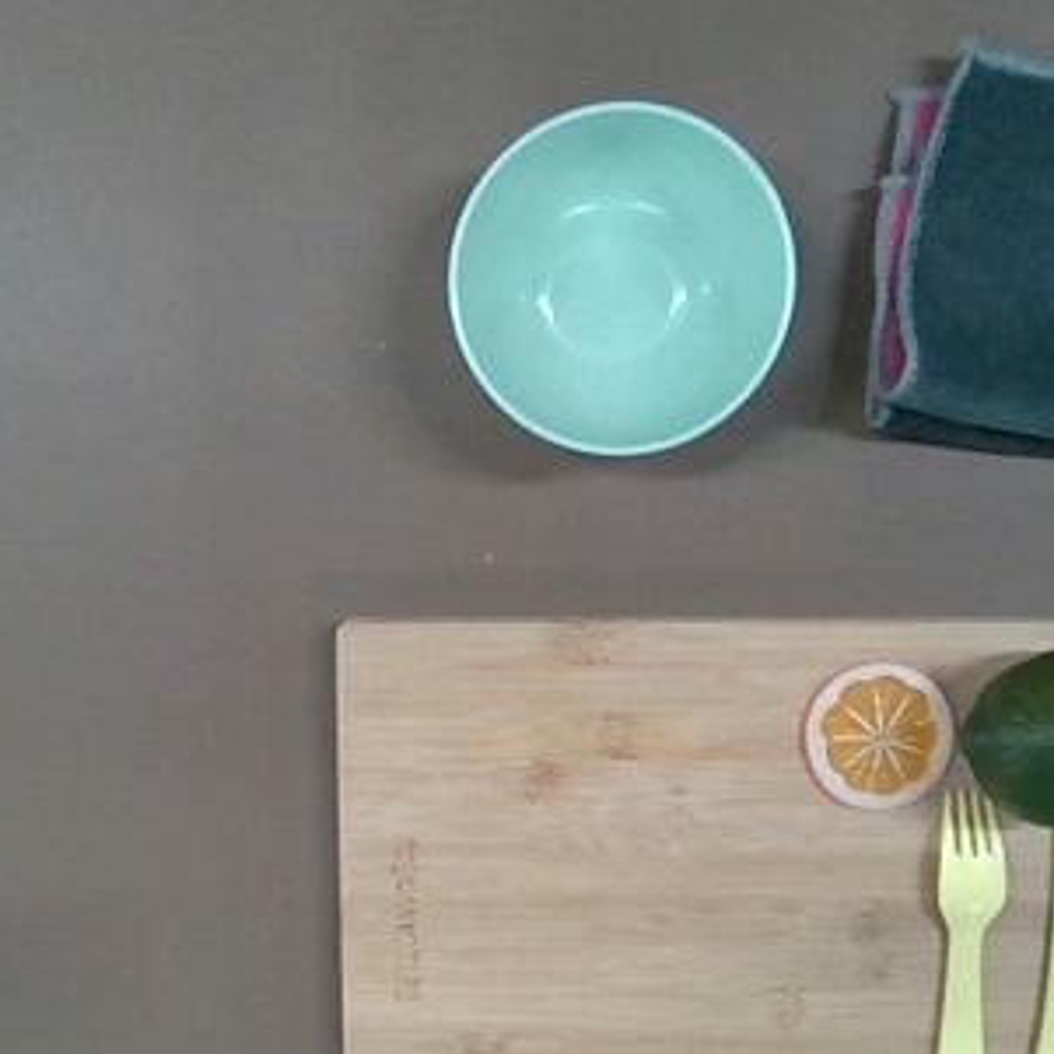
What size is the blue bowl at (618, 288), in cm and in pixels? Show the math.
True size ≈ 12.1 cm
Edges: (498, 403), (745, 155)
Apparent size = √((745 − 498)² + (403 − 155)²) = 350 px
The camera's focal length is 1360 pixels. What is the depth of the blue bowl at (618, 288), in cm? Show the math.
Depth = focal length × true size ÷ apparent size = 1360 × 12.1 ÷ 350 = 47.0 cm
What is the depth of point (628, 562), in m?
0.540
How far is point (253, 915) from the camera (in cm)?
56.9
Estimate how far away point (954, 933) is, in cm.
53.3
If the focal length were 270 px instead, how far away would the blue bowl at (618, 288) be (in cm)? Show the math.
Depth = focal length × true size ÷ apparent size = 270 × 12.1 ÷ 350 = 9.3 cm
